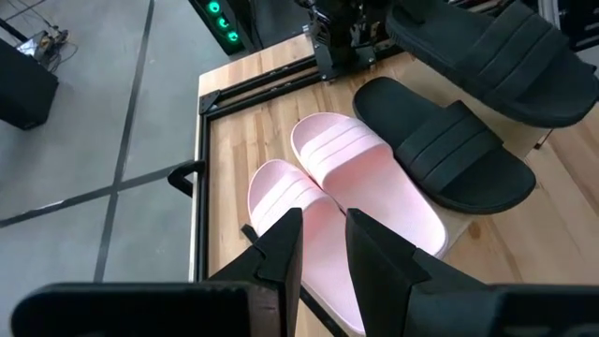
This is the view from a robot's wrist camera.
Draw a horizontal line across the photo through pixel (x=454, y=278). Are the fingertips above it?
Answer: Yes.
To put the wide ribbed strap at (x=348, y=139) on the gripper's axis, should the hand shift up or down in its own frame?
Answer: In the gripper's own frame, the vertical direction toward the wide ribbed strap at (x=348, y=139) is down.
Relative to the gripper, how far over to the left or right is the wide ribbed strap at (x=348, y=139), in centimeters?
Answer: Should be 5 cm to the right.
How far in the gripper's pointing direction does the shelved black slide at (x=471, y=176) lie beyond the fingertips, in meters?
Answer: Still 0.21 m.
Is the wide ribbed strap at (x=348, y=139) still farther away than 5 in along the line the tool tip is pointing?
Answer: Yes.
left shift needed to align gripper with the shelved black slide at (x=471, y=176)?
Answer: No.
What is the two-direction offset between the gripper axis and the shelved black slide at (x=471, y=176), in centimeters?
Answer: Move 17 cm to the right and 6 cm down.
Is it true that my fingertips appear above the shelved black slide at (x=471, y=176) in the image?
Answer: No.
